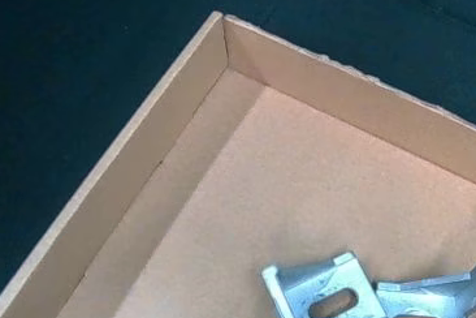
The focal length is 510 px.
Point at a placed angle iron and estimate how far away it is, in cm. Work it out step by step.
Location: (323, 305)
Endpoints: (280, 317), (369, 279)
Apparent span = √((369 - 280)² + (317 - 279)²) = 97 px
True span ≈ 4.2 cm
Depth = focal length · true span / apparent span = 510 · 4.2 / 97 = 22.1 cm
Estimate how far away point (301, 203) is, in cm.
24.6
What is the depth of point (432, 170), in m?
0.258
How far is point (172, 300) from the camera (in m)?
0.225
